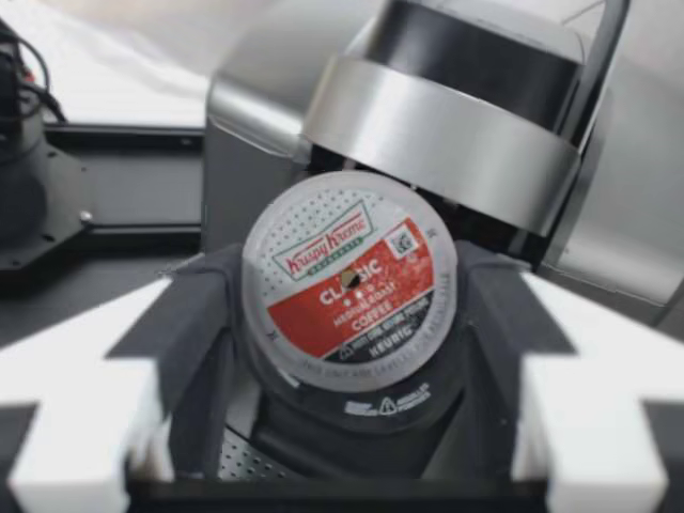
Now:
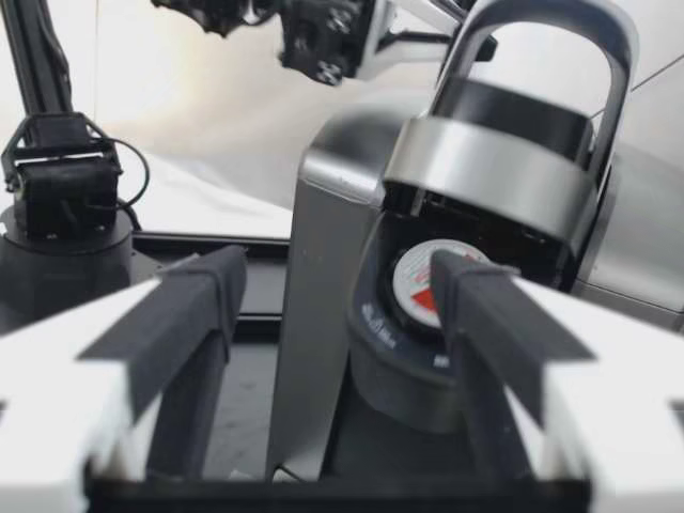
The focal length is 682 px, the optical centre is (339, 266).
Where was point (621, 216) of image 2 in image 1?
[606, 174]
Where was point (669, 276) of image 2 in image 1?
[657, 257]
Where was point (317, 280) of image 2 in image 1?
[235, 236]
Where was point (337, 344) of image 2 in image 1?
hidden
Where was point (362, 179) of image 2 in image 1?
[283, 122]
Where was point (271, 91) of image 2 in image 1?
out of view
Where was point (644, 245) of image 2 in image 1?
[631, 215]
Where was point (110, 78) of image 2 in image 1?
out of view
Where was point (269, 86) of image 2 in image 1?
out of view
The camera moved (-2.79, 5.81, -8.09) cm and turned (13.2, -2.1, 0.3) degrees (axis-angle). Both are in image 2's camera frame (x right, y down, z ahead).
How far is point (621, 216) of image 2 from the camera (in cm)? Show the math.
Match in image 1: (606, 174)
Lens distortion: small
Without the rotation = (606, 174) rotated by (-13.2, 2.1, -0.3) degrees = (634, 330)
Disparity in y = 330 - 216 = 114 px
Pixels from centre = 330 - 266 = 64 px
Depth = (focal length * move down - pixels from centre * move ahead) / disparity = (682 * 5.81 - 64 * (-8.09)) / 114 = (3962.42 - (-517.76)) / 114 = 4480.18 / 114 = 39.3 cm
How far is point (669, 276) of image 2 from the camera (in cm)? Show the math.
Match in image 1: (657, 257)
Lens distortion: small
Without the rotation = (657, 257) rotated by (-13.2, 2.1, -0.3) degrees = (697, 416)
Disparity in y = 416 - 276 = 140 px
Pixels from centre = 416 - 266 = 150 px
Depth = (focal length * move down - pixels from centre * move ahead) / disparity = (682 * 5.81 - 150 * (-8.09)) / 140 = (3962.42 - (-1213.5)) / 140 = 5175.92 / 140 = 37.0 cm
